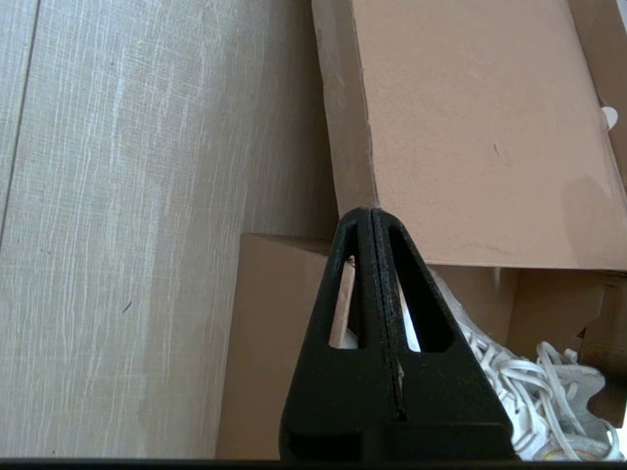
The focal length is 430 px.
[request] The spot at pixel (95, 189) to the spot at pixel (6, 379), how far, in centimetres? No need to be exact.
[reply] 10 cm.
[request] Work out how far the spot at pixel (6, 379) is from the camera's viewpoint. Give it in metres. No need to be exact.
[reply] 0.21 m.
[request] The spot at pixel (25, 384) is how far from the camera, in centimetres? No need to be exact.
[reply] 22 cm.
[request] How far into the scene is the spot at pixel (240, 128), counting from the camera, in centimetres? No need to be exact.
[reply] 26 cm.
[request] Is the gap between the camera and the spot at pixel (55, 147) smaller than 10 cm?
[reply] Nope.
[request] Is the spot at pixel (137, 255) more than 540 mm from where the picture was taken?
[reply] Nope.
